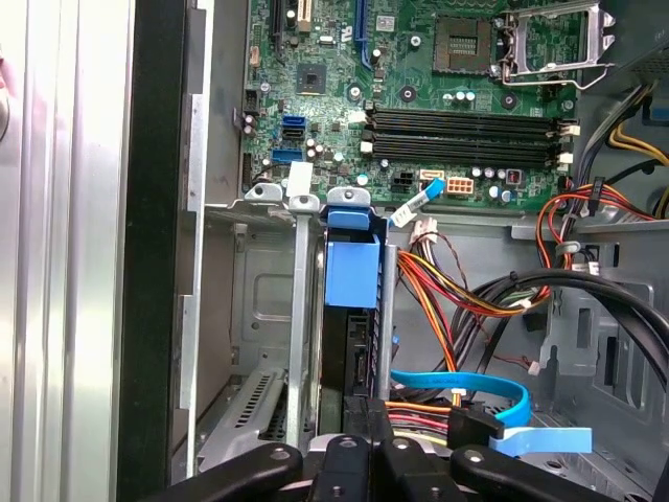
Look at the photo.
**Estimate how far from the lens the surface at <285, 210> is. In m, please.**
0.19 m

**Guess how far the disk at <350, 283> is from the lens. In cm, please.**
17 cm

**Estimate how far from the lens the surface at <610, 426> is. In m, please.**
0.25 m

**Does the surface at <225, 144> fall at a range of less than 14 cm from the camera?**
no

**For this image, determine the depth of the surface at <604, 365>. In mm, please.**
314 mm

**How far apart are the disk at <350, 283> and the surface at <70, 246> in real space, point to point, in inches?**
11 in

